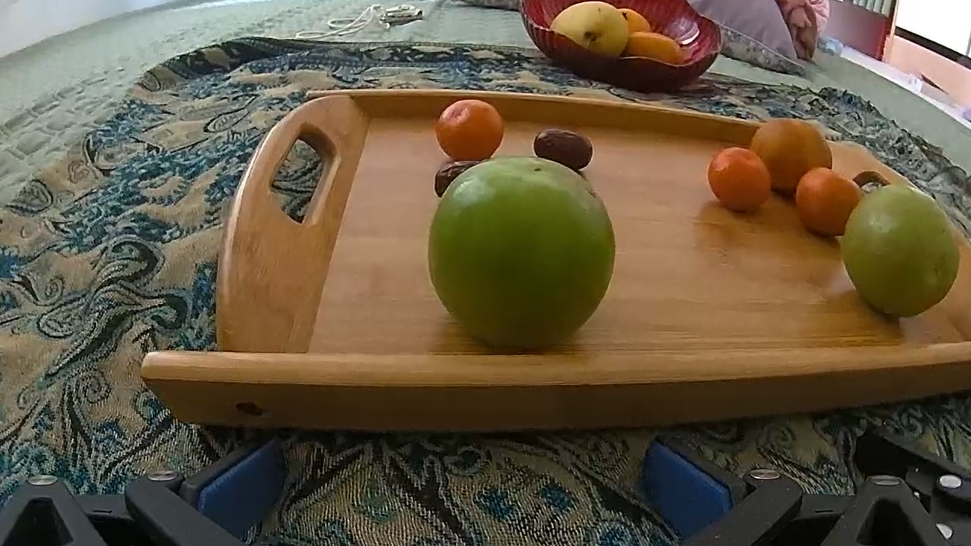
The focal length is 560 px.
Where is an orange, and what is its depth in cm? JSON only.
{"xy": [468, 129], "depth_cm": 27.0}
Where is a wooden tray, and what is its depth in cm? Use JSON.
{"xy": [724, 313], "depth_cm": 19.8}
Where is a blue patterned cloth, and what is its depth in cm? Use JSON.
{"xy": [8, 378], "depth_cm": 15.3}
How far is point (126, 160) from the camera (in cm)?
30.4
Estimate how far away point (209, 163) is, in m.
0.292
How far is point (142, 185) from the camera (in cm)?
27.3
